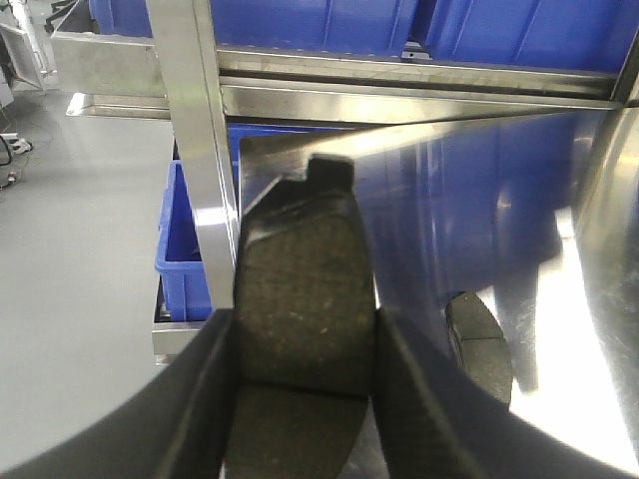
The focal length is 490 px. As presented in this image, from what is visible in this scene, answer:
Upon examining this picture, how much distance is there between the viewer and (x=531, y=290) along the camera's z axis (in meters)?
0.43

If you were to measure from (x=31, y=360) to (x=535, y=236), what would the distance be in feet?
4.27

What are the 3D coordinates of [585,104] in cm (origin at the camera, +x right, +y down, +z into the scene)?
(39.8, -16.3, 70.8)

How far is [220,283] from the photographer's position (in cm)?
78.6

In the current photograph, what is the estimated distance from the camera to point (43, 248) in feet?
5.28

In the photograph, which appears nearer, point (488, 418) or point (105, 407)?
point (488, 418)

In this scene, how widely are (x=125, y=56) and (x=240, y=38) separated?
0.18 m

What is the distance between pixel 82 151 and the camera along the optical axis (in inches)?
81.76

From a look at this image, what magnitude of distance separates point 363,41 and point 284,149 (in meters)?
0.24

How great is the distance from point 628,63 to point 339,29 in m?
0.41

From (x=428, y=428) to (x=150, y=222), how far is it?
174.2cm

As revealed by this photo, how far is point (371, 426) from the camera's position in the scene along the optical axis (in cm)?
33.6

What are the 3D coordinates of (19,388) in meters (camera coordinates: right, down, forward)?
(-0.726, 0.431, 1.248)

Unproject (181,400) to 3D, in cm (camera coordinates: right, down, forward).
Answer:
(-2.0, 2.8, 7.7)

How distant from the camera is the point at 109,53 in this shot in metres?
0.59

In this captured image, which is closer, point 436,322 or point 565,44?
point 436,322

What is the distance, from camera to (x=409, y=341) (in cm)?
9.6

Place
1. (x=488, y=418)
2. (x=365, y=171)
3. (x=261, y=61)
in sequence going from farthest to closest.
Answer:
(x=261, y=61) > (x=365, y=171) > (x=488, y=418)

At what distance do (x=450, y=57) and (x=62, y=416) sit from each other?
1170 mm

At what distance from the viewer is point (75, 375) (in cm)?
127.0

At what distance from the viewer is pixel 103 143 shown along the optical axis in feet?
6.97

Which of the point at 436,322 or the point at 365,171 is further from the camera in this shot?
the point at 365,171

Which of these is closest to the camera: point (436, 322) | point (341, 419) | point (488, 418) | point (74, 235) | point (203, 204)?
point (488, 418)
